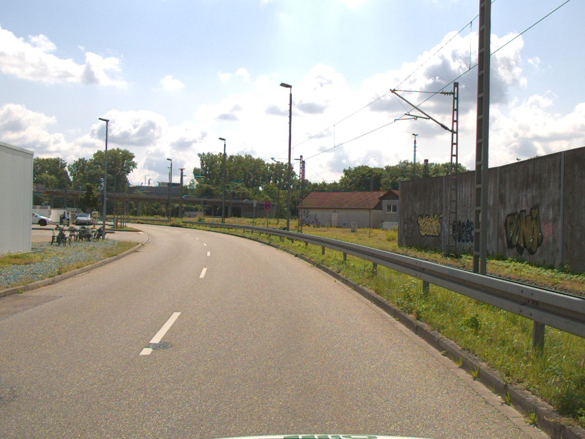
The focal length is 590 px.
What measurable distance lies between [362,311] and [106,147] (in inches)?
1230

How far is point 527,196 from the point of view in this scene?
23.7m

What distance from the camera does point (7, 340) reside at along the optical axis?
747cm

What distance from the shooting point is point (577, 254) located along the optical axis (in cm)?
1972

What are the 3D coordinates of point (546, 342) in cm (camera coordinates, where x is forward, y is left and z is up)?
(591, -255, -118)

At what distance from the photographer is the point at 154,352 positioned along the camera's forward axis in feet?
22.3

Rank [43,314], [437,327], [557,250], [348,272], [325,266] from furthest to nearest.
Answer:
[557,250] > [325,266] > [348,272] > [43,314] > [437,327]

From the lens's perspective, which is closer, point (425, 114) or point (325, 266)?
point (325, 266)

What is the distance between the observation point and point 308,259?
837 inches

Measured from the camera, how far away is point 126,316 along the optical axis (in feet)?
30.6

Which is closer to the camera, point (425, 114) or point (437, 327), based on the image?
point (437, 327)

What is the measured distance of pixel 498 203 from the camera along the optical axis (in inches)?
1050

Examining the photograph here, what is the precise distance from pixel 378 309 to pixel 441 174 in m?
24.0

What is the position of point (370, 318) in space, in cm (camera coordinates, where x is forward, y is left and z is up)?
(915, -120, -146)

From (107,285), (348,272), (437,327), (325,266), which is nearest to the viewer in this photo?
(437,327)

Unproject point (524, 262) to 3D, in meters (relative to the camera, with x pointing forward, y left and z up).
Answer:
(22.30, -8.81, -1.56)

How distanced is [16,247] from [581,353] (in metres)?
17.6

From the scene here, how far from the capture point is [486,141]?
10.7m

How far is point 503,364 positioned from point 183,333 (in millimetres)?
4171

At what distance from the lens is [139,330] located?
26.6ft

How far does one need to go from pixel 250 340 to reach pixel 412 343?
2019 millimetres

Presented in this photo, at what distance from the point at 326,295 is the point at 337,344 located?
176 inches

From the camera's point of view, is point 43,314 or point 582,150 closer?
point 43,314
